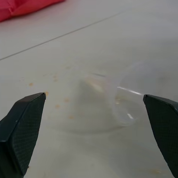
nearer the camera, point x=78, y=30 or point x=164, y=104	point x=164, y=104
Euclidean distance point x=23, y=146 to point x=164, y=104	7.4 centimetres
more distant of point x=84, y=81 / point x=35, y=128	point x=84, y=81
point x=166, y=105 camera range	7.8 centimetres
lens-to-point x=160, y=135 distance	8.2 centimetres
